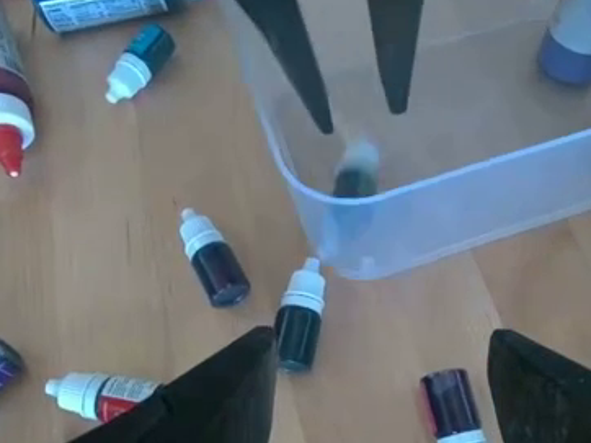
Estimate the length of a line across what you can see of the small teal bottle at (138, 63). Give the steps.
True span ≈ 4.8 cm
Opposite edges: (107, 100), (166, 32)
Apparent span = √((166 - 107)² + (100 - 32)²) = 90 px
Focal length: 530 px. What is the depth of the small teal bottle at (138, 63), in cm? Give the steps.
Depth = focal length × true span / apparent span = 530 × 4.8 / 90 = 28.3 cm
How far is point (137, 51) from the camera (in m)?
0.275
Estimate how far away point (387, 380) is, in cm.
21.9
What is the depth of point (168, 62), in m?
0.295
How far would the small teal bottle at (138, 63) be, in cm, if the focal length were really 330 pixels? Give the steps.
Depth = focal length × true span / apparent span = 330 × 4.8 / 90 = 17.6 cm
